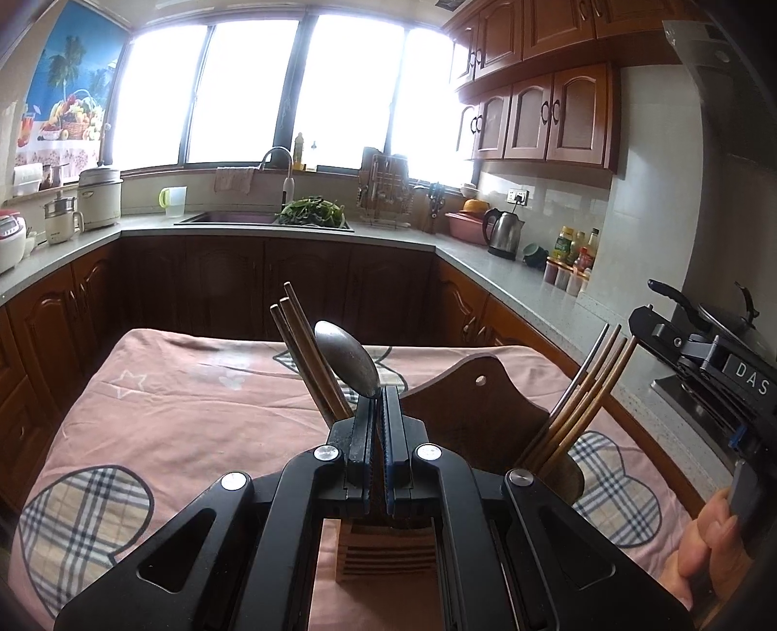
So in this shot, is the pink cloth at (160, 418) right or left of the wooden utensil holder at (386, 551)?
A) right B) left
B
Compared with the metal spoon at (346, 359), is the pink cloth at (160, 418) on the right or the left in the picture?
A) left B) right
A
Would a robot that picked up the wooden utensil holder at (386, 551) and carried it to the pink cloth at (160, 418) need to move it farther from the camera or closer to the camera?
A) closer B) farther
B
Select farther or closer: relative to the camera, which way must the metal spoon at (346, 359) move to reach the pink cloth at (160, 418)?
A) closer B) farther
B
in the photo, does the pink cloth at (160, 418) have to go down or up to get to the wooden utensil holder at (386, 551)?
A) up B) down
B
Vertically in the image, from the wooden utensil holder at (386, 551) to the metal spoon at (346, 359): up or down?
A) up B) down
A
